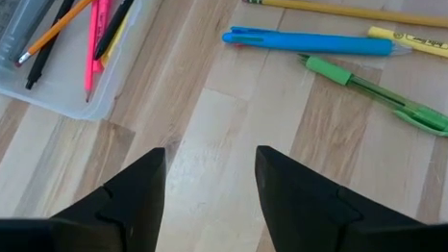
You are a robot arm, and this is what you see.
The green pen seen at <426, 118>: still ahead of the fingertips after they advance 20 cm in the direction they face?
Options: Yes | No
No
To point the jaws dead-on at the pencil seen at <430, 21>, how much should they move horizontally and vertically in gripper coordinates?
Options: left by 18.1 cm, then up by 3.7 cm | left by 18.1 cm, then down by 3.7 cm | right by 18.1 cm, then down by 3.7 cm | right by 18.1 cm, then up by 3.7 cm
right by 18.1 cm, then up by 3.7 cm
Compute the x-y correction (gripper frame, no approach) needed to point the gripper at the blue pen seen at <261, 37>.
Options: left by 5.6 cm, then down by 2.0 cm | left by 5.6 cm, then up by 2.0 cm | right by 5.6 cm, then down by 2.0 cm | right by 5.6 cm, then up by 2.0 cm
right by 5.6 cm, then up by 2.0 cm
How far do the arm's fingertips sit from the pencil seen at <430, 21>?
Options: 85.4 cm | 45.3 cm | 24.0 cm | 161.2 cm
24.0 cm
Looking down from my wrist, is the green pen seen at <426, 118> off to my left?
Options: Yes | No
No
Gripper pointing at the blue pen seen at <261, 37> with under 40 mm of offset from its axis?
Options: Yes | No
No
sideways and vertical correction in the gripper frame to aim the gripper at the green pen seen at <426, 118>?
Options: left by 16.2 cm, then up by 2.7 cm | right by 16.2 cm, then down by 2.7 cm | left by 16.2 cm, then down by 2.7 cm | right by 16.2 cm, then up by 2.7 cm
right by 16.2 cm, then down by 2.7 cm
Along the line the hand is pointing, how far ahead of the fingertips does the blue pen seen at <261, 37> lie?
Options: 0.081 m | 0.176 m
0.176 m
